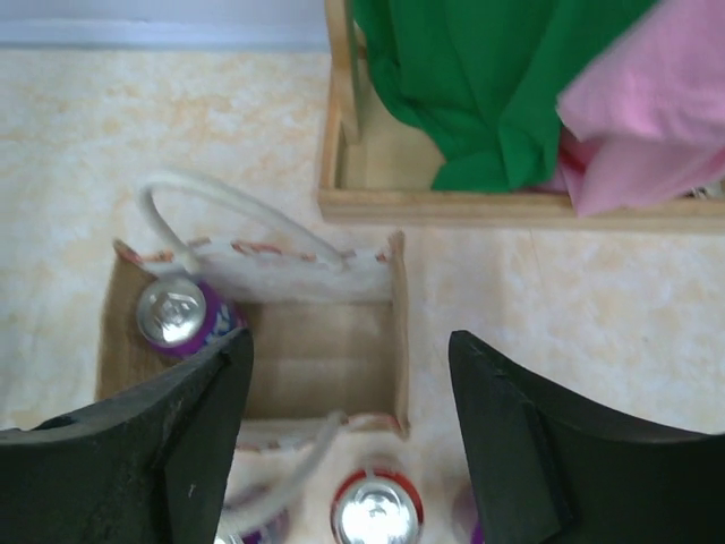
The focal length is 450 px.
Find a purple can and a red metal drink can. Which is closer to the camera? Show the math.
Purple can: pixel (182, 316), depth ≈ 34.1 cm
Red metal drink can: pixel (376, 509), depth ≈ 29.4 cm
Depths: 29.4 < 34.1
Closer to the camera: red metal drink can
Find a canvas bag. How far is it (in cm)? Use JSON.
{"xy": [325, 308], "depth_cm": 45.1}
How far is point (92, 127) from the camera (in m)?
0.535
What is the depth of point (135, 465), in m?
0.070
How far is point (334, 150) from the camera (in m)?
0.449
